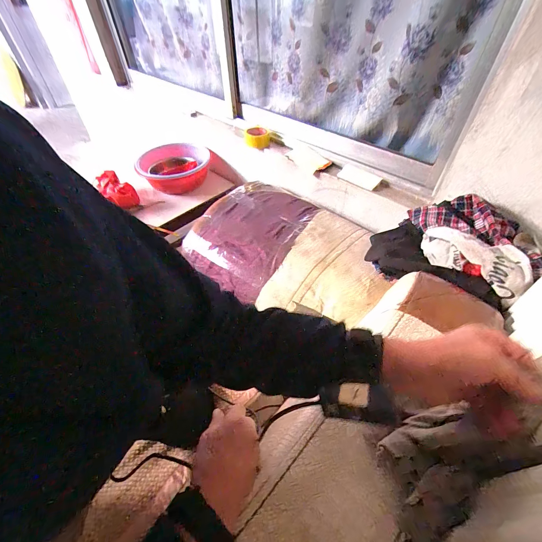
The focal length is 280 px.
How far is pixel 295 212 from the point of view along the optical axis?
0.96m

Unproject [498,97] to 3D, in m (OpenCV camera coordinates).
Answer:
(0.463, -0.353, 0.572)

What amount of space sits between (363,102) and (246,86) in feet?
2.12

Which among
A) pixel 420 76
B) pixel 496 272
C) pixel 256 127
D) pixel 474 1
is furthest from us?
pixel 256 127

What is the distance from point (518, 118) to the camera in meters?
0.57

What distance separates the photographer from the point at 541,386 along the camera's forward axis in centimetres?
25.2

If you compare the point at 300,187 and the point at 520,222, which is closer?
the point at 520,222

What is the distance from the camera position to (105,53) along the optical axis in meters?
1.55

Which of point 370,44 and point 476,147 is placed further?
point 370,44

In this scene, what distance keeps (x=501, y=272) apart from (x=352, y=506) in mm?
503

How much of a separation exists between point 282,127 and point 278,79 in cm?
15.9

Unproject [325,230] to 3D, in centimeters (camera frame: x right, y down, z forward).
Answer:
(17.4, -13.0, 89.6)

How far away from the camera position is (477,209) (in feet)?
2.14

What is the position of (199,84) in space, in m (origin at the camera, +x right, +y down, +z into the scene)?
(-0.362, -0.945, 1.426)

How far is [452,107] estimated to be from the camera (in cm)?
77.9

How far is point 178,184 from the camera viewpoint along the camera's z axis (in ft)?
4.21

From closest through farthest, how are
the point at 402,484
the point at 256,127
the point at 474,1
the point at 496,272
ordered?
the point at 402,484 < the point at 496,272 < the point at 474,1 < the point at 256,127

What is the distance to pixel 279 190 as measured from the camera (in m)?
1.09

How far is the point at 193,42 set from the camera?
50.45 inches

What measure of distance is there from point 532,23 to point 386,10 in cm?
38.2

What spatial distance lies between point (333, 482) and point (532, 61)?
2.528ft

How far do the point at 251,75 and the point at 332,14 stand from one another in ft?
1.69

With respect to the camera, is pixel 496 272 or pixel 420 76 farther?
pixel 420 76
